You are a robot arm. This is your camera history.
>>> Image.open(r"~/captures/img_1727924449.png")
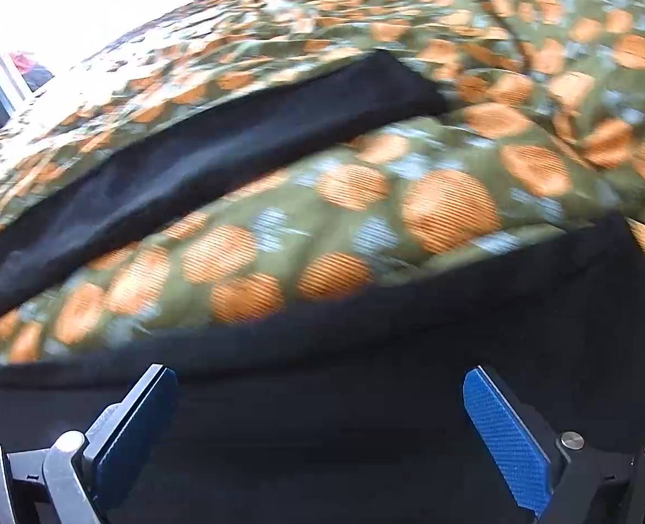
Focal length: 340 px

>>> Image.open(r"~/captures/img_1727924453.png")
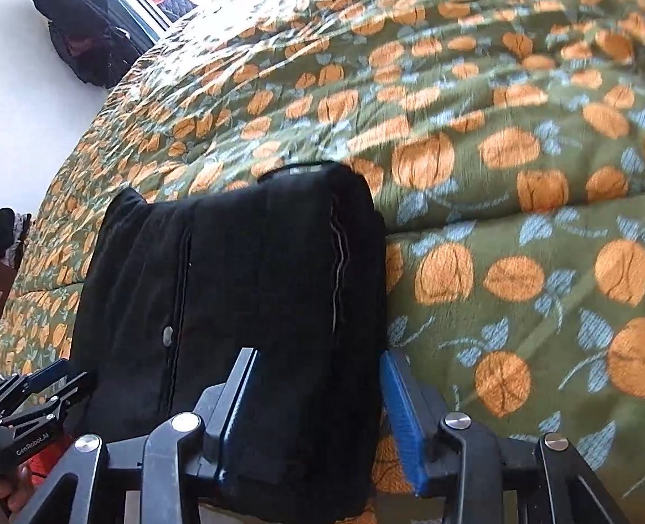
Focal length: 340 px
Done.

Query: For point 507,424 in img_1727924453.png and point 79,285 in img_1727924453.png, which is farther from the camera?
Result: Point 79,285 in img_1727924453.png.
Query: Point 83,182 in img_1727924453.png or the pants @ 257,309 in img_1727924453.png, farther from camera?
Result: That would be point 83,182 in img_1727924453.png.
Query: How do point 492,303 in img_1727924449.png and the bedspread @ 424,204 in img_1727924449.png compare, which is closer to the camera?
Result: Point 492,303 in img_1727924449.png is closer.
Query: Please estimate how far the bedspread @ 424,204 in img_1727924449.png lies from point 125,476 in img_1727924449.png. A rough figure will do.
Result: Somewhere around 17 cm.
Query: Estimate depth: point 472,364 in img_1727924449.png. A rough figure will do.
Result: Roughly 13 cm.
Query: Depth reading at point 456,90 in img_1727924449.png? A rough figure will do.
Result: Its depth is about 24 cm.
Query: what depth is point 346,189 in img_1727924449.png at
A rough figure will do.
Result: Roughly 19 cm.
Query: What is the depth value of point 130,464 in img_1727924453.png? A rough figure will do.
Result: Depth: 6 cm.
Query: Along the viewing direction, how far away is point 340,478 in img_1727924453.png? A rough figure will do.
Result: Somewhere near 12 cm.
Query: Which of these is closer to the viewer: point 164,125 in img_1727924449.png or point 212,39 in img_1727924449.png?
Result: Point 164,125 in img_1727924449.png is closest.
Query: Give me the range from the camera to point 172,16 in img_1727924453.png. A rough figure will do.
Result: It's about 224 cm away.
